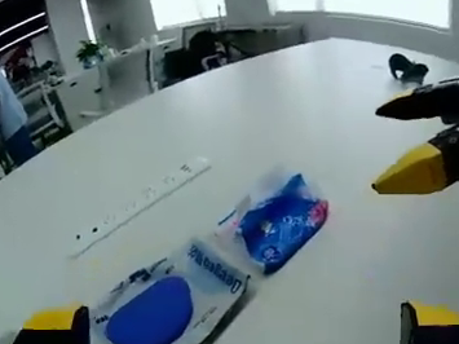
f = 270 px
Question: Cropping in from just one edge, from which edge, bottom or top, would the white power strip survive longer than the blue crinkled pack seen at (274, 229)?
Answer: Bottom.

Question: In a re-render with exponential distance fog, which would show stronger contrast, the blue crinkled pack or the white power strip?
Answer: The blue crinkled pack.

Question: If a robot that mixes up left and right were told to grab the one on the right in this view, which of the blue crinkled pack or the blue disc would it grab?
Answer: The blue disc.

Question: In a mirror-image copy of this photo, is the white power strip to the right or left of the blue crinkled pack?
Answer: Right.

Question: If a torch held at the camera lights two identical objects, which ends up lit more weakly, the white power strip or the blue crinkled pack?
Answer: The white power strip.

